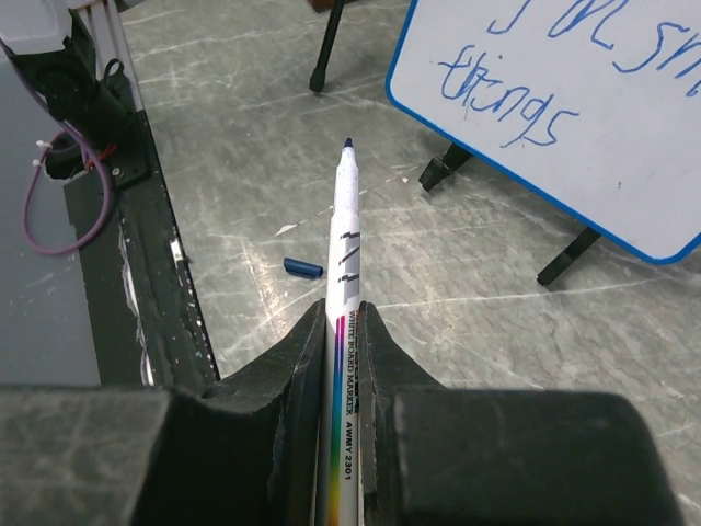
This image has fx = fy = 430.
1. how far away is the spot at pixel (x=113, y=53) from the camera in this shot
I'd say 63.7 cm.
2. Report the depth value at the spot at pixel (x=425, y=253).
Maybe 42.9 cm.
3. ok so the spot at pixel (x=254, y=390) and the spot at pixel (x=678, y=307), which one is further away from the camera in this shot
That would be the spot at pixel (x=678, y=307).
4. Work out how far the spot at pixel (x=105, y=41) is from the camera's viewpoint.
Looks like 65.3 cm.
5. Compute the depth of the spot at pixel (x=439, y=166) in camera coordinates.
43.3 cm or so.
